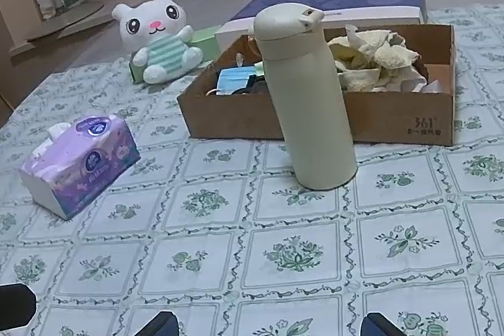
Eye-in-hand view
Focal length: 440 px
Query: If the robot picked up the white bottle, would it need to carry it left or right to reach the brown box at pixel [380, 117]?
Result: Right.
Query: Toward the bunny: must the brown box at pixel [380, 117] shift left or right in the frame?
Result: Left.
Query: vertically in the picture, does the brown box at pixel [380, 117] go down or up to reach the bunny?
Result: Up.
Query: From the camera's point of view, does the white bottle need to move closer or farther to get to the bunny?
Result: Farther.
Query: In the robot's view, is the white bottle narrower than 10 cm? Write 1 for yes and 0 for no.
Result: 1
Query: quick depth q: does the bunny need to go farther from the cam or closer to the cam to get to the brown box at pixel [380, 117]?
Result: Closer.
